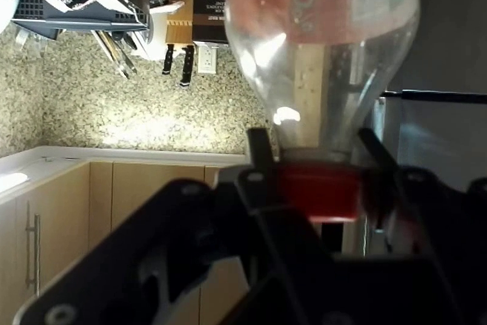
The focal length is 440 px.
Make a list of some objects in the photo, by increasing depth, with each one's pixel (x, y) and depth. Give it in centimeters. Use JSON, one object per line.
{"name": "wooden cabinet", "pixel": [52, 225], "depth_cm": 115.6}
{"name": "black-handled knife", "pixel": [188, 63], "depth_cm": 143.7}
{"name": "white electrical outlet", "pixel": [206, 55], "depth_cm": 166.2}

